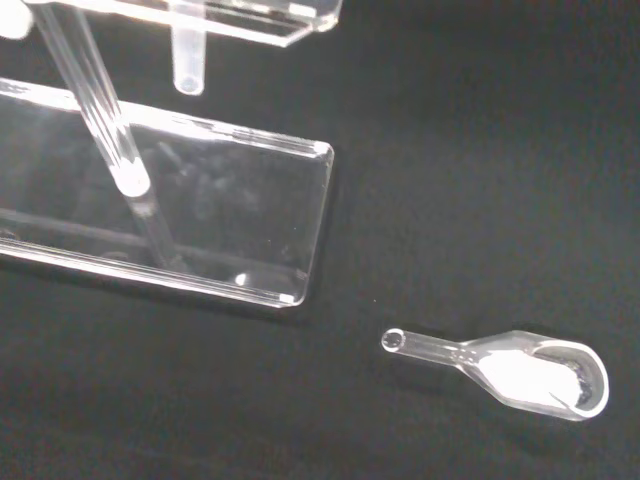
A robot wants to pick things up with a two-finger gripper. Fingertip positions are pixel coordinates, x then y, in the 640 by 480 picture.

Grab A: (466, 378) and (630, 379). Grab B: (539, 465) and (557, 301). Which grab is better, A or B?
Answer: B

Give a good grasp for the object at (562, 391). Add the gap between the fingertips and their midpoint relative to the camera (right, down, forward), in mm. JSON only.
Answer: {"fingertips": [[540, 433], [543, 324]], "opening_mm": 53, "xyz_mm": [105, 66, 296]}

